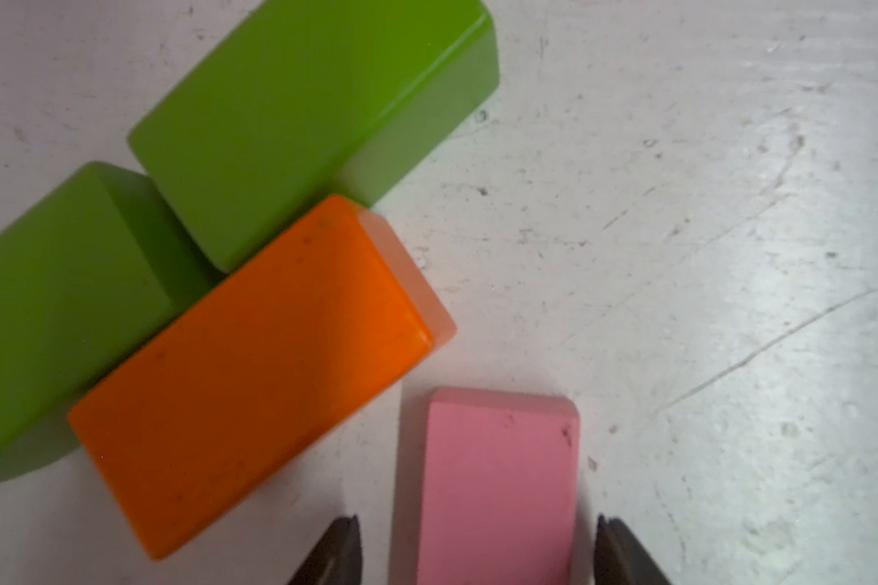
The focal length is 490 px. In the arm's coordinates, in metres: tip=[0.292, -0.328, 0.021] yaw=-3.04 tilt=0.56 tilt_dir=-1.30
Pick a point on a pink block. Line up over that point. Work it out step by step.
Pink block: at (497, 467)
Spot straight below the gripper: (473, 547)
Offset right in the image ≈ 0.006 m
Offset up in the image ≈ 0.016 m
Image right, in the arm's axes = (cos(yaw), sin(yaw)) = (cos(-3.04), sin(-3.04)) = (-0.995, -0.101)
Image up, in the arm's axes = (-sin(yaw), cos(yaw)) = (0.101, -0.995)
Move = offset right × image right + offset up × image up = 0.006 × (-0.995, -0.101) + 0.016 × (0.101, -0.995) = (-0.004, -0.017) m
New position = tip + move = (0.292, -0.328) + (-0.004, -0.017) = (0.288, -0.345) m
Length of the move = √((-0.004)² + (-0.017)²) = 0.017 m
Already lined up (within 0.02 m)? 0.017 < 0.02, so yes
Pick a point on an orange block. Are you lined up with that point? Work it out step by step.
Orange block: at (252, 368)
Spot straight below the gripper: (473, 547)
Offset right in the image ≈ -0.034 m
Offset up in the image ≈ 0.035 m
Image right, in the arm's axes = (cos(yaw), sin(yaw)) = (cos(-3.04), sin(-3.04)) = (-0.995, -0.101)
Image up, in the arm's axes = (-sin(yaw), cos(yaw)) = (0.101, -0.995)
Move = offset right × image right + offset up × image up = -0.034 × (-0.995, -0.101) + 0.035 × (0.101, -0.995) = (0.037, -0.031) m
New position = tip + move = (0.292, -0.328) + (0.037, -0.031) = (0.329, -0.359) m
Length of the move = √(0.037² + (-0.031)²) = 0.048 m
Lined up (within 0.02 m)? 0.048 ≥ 0.02, so no
